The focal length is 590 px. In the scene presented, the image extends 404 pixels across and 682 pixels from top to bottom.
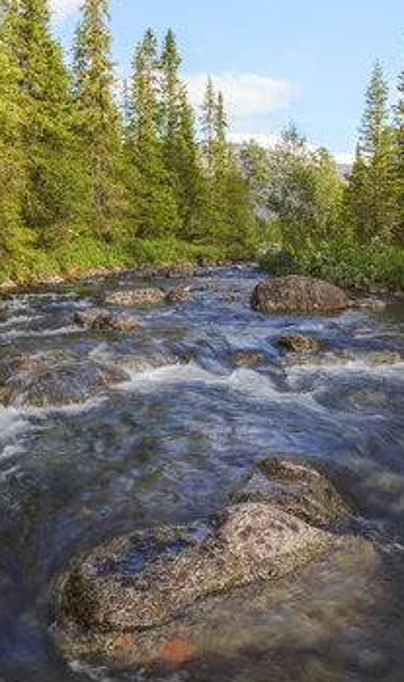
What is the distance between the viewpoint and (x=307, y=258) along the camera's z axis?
25.3 meters

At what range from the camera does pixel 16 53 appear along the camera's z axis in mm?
27581

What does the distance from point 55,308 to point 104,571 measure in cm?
1375

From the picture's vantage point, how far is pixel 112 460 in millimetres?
6996

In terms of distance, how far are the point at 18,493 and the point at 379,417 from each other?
193 inches

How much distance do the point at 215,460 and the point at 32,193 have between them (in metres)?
22.7

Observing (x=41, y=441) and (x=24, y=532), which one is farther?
(x=41, y=441)

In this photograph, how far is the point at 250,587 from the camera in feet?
14.2

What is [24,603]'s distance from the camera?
4582 mm

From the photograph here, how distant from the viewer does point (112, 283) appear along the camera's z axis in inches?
988

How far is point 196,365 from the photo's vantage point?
11339 mm

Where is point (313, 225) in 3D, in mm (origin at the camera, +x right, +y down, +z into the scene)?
(6480, -6777, 33767)

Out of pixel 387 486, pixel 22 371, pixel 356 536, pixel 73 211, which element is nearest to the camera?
pixel 356 536

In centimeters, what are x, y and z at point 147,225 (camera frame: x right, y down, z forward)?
(-384, -832, 4206)

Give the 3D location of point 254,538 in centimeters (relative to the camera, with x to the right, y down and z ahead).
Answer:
(41, 151, 467)

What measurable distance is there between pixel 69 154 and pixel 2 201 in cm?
1045

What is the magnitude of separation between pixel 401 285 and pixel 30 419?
1525 cm

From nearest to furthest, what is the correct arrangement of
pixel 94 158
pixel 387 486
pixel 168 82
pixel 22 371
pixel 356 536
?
pixel 356 536 < pixel 387 486 < pixel 22 371 < pixel 94 158 < pixel 168 82

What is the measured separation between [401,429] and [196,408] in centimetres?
292

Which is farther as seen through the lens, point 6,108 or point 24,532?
point 6,108

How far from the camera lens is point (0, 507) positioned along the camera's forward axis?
5.99 meters

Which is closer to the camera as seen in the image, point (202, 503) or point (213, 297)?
point (202, 503)

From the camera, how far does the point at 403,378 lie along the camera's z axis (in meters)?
10.3
